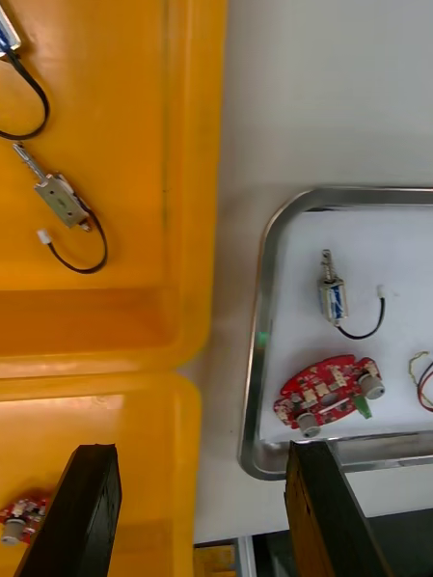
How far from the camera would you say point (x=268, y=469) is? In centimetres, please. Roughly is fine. 33 centimetres
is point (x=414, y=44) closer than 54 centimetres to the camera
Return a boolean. True
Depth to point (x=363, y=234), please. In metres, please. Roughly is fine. 0.27 metres
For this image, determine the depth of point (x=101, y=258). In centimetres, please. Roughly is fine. 25 centimetres
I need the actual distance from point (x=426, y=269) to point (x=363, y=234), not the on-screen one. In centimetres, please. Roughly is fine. 7 centimetres
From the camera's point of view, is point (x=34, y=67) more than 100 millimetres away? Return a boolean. True
